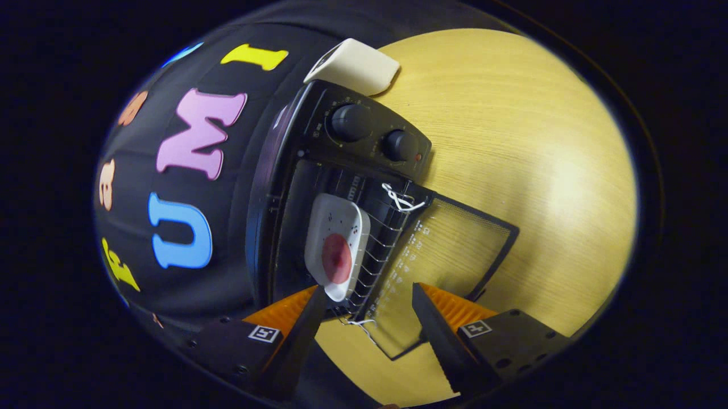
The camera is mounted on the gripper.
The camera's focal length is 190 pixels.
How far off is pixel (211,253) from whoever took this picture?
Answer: The camera is 53.6 cm from pixel (211,253).
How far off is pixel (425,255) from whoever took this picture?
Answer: The camera is 23.8 cm from pixel (425,255).
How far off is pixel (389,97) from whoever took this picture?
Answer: The camera is 33.5 cm from pixel (389,97).
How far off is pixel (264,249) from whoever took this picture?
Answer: The camera is 13.9 cm from pixel (264,249).
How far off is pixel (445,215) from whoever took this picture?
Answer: The camera is 22.7 cm from pixel (445,215).
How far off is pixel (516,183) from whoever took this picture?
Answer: The camera is 15.9 cm from pixel (516,183).
